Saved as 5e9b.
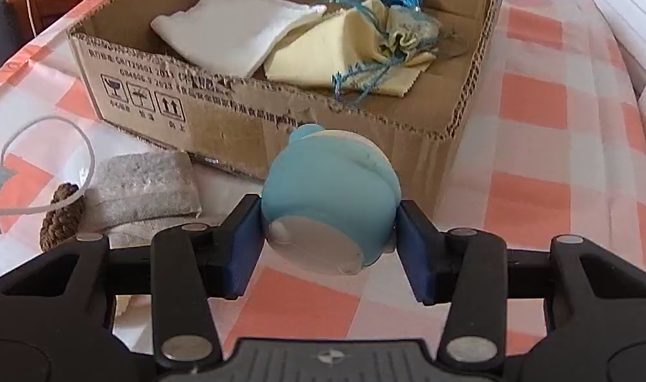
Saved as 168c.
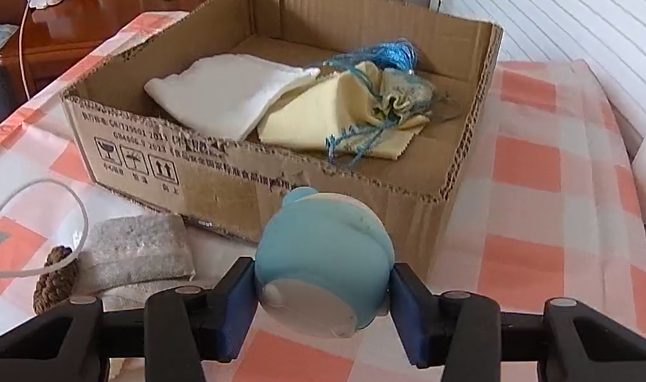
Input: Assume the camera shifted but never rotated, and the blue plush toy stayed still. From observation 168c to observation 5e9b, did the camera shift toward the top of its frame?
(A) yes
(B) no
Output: B
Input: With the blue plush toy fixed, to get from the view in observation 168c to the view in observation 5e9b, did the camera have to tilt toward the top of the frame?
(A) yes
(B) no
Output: B
